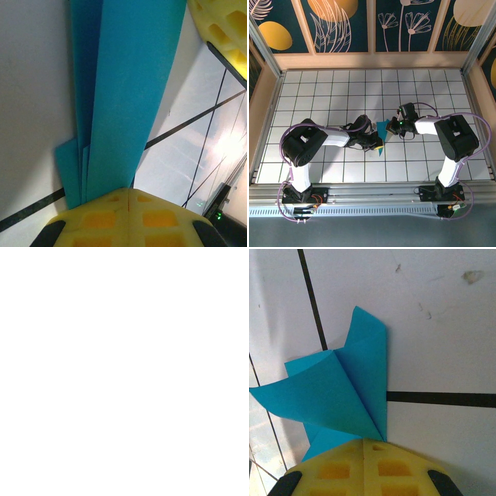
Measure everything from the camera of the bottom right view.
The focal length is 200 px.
(1) Which is further off, pixel (382, 432) or pixel (310, 478)?
Solution: Pixel (382, 432)
(2) Guess how far the paper seen at (343, 397) is from the lens. In cm, please. Round it.
Solution: About 8 centimeters
(3) Which lies at the greater depth: pixel (430, 362) or pixel (297, 319)?
Solution: Pixel (297, 319)
